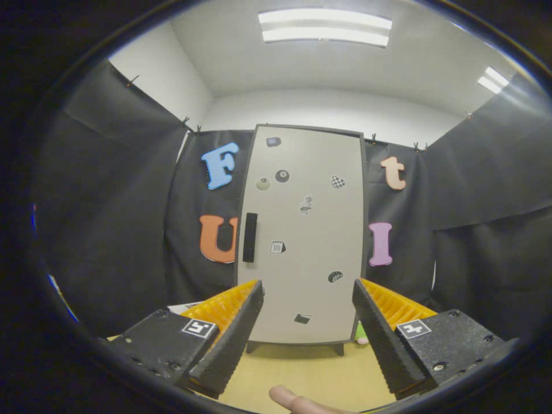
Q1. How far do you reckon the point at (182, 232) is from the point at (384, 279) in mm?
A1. Approx. 1324 millimeters.

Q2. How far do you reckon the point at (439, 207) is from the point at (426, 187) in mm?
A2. Approx. 205 millimeters.

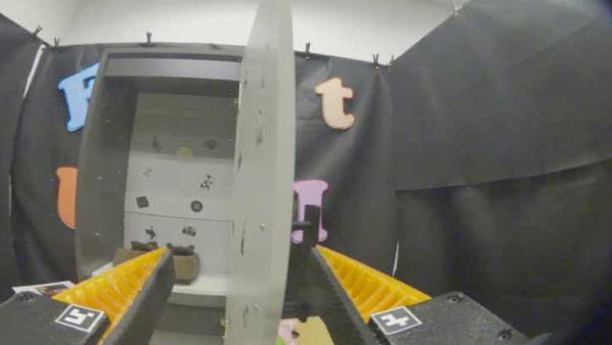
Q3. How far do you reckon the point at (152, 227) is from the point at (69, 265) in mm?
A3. Approx. 561 millimeters.

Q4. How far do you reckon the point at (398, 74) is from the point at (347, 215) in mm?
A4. Approx. 769 millimeters.

